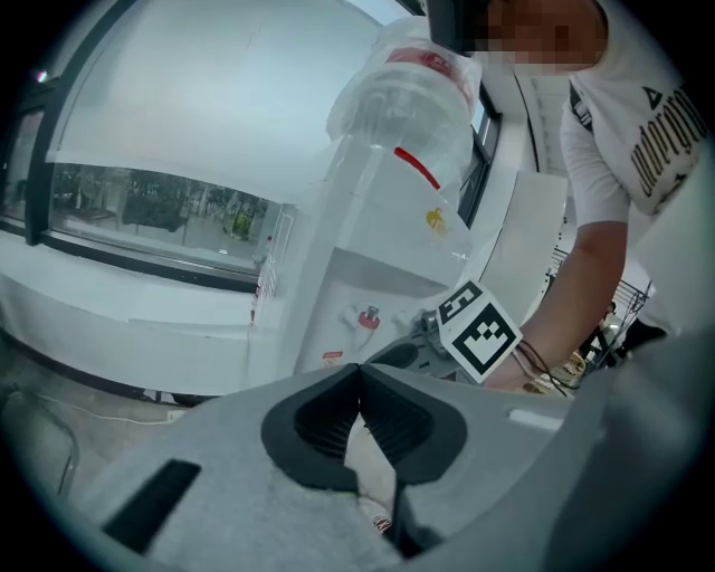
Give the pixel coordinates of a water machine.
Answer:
[325,279]

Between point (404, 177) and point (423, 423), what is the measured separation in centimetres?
19.0

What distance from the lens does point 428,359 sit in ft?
0.540

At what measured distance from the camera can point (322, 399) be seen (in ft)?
0.216

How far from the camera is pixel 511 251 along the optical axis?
97.1 cm

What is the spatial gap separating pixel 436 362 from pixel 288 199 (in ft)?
2.478

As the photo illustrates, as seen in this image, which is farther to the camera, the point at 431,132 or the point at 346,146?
the point at 431,132

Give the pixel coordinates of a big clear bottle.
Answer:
(408, 101)

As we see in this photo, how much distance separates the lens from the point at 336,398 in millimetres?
75

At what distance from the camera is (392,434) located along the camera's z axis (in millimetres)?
65

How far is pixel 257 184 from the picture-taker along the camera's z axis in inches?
22.12

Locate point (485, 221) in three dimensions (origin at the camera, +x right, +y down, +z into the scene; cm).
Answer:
(103.6, -48.9, 113.9)

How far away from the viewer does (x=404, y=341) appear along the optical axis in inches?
8.33

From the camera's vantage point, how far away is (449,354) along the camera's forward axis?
0.149 meters

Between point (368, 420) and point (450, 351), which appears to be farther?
point (450, 351)

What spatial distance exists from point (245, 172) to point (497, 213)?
1.644m

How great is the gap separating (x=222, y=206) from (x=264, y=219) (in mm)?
194

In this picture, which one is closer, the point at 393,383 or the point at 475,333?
the point at 393,383

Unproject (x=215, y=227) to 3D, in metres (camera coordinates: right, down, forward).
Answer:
(-0.635, -0.243, 0.601)
